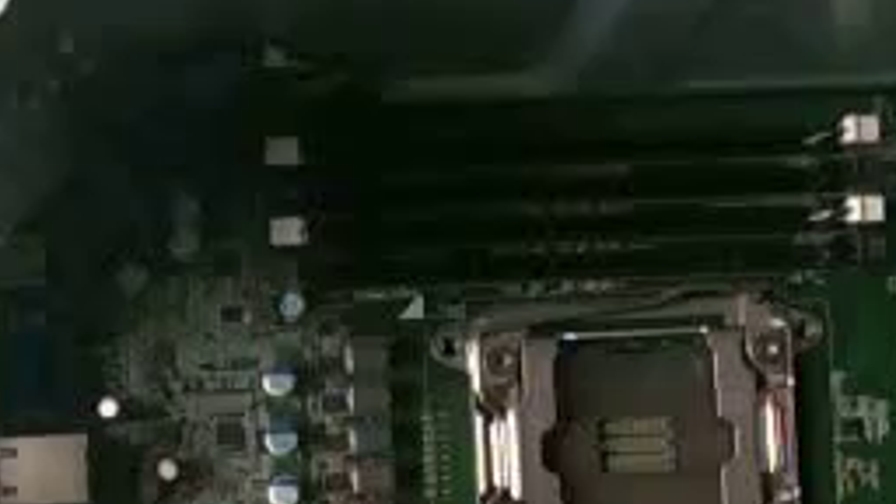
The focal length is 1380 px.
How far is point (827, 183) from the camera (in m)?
0.365
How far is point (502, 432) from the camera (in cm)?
36.0
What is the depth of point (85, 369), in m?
0.363
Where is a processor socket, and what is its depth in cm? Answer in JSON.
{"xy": [638, 432], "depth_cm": 36.4}
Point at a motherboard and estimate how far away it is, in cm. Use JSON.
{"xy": [561, 456], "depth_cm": 36.4}
